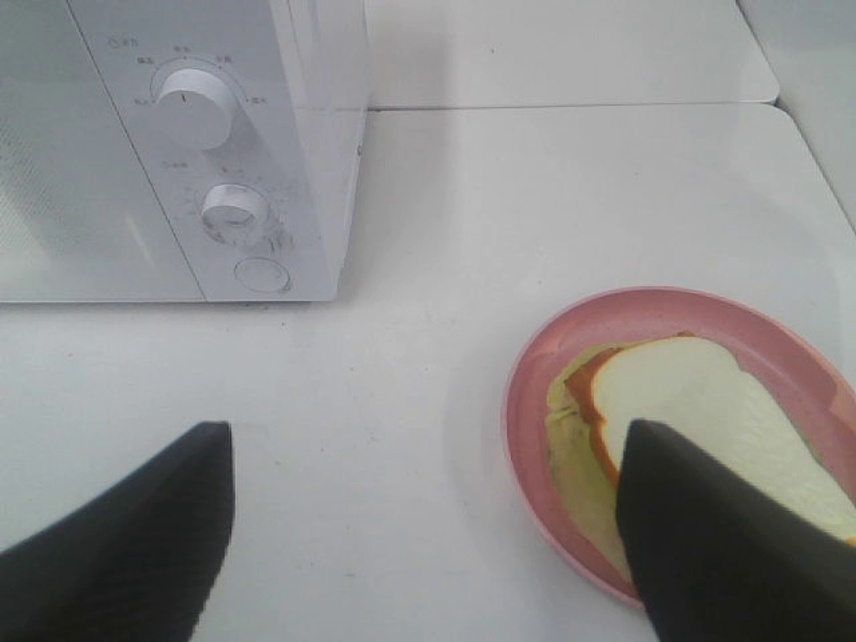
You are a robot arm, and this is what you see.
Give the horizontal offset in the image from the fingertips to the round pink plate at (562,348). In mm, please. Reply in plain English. The lateral move that lines the hand up with the round pink plate at (562,348) is 95 mm to the right.
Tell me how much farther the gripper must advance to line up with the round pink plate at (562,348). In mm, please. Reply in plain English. Looking down the gripper's axis, the fingertips are behind the round pink plate at (562,348) by 296 mm.
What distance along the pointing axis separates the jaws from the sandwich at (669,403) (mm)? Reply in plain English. Moving straight along its axis, the tool tip reaches the level of the sandwich at (669,403) after 220 mm.
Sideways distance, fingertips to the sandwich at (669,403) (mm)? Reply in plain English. Seen from the wrist camera, the sandwich at (669,403) is offset from the fingertips by 137 mm to the right.
